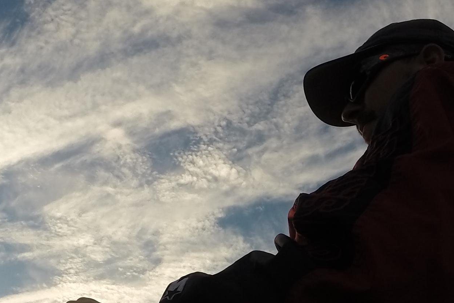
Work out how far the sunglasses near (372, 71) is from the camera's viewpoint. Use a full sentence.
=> Seen from the camera, the sunglasses near (372, 71) lies at a depth of 1152 millimetres.
